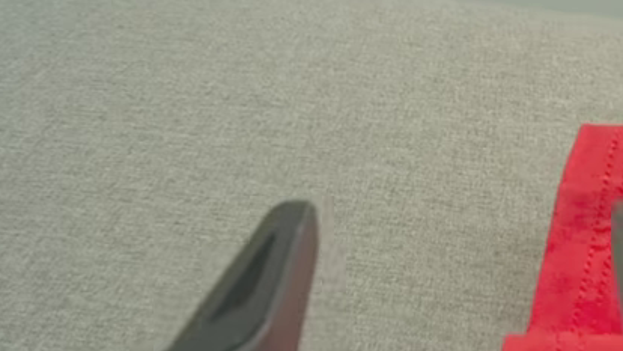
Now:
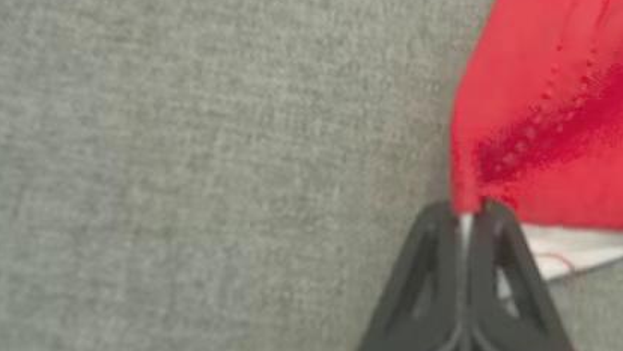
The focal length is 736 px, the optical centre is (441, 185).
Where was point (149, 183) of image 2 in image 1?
out of view
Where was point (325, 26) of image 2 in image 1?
out of view
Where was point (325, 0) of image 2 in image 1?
out of view
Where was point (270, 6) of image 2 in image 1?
out of view
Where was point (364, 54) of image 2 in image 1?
out of view
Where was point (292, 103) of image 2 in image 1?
out of view
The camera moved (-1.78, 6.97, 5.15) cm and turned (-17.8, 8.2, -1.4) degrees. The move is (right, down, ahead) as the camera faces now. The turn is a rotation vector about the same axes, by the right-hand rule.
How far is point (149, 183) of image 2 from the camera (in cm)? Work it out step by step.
Same point in image 1: out of view, so can't triangulate
Estimated depth ≈ 10.3 cm
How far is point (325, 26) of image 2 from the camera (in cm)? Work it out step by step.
Same point in image 1: out of view, so can't triangulate
Estimated depth ≈ 12.1 cm
